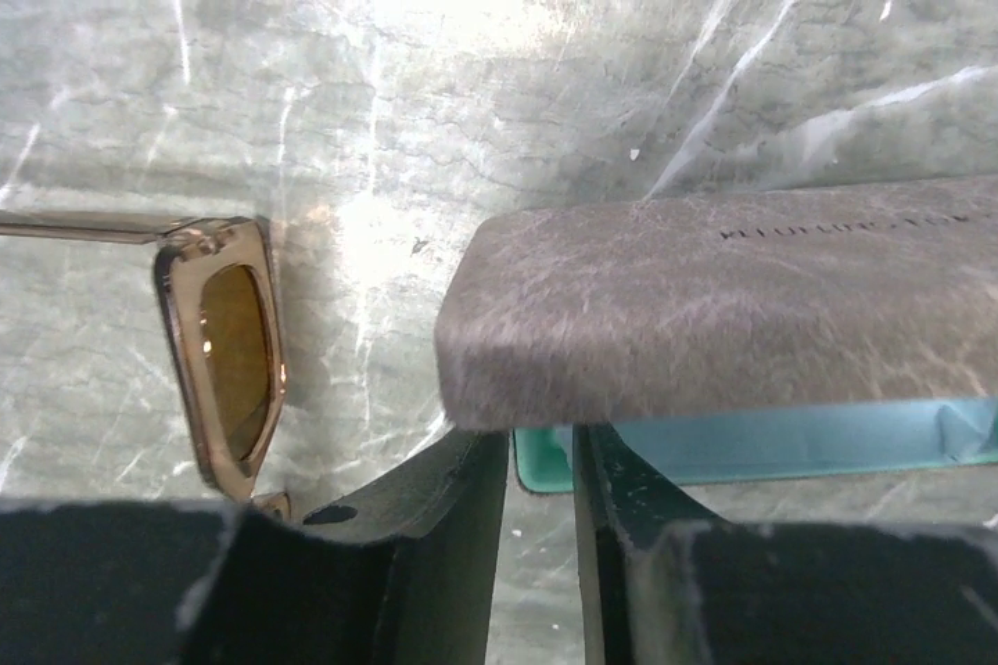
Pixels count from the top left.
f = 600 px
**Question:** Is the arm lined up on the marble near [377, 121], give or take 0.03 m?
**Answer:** No.

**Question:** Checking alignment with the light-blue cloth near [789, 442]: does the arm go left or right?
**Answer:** Right.

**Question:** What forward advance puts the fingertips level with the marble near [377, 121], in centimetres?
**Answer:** Around 5.6 cm.

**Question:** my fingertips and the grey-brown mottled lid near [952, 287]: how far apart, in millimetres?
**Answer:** Around 93 mm.

